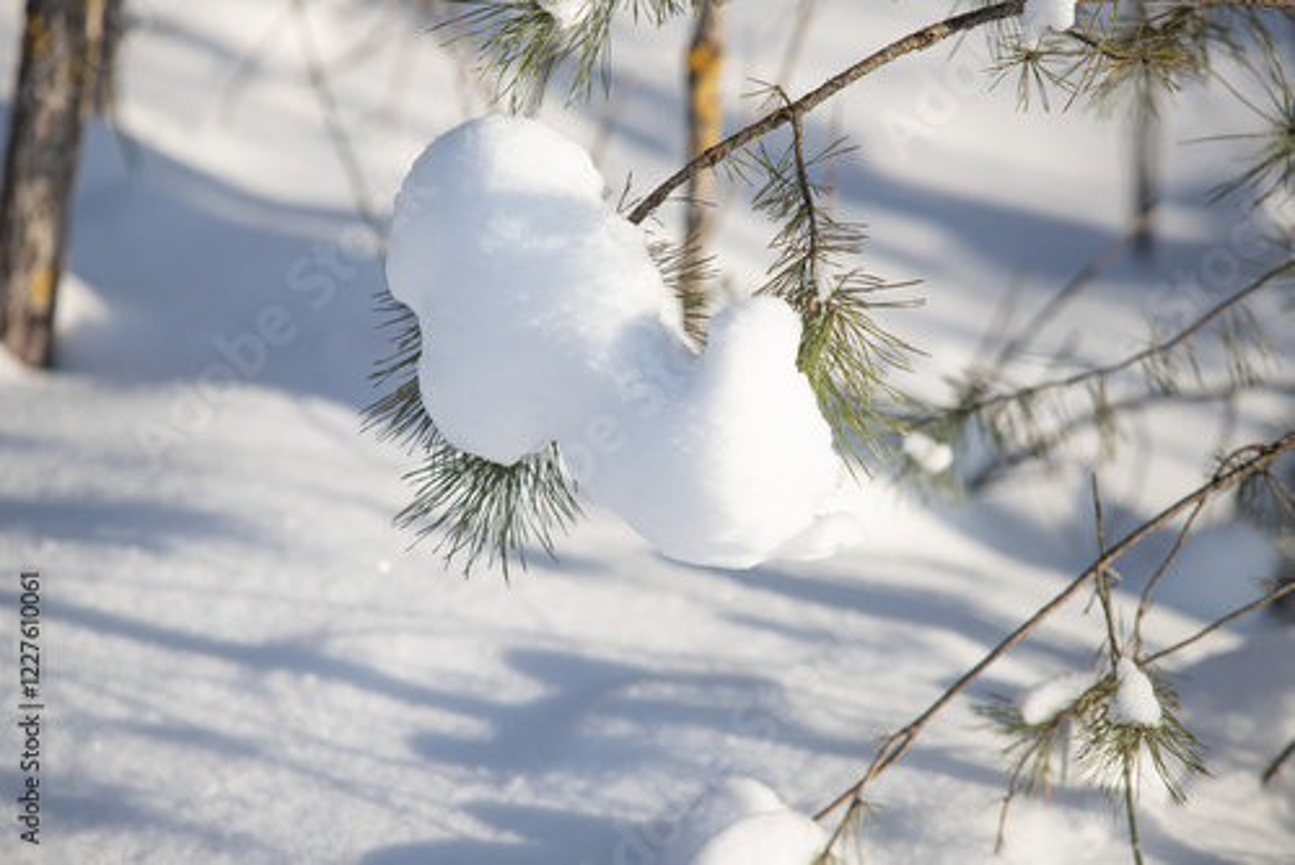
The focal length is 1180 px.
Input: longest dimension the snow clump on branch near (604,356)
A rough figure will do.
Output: Approximately 10 inches.
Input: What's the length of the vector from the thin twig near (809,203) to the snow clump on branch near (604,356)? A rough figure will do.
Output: 5 inches or so.
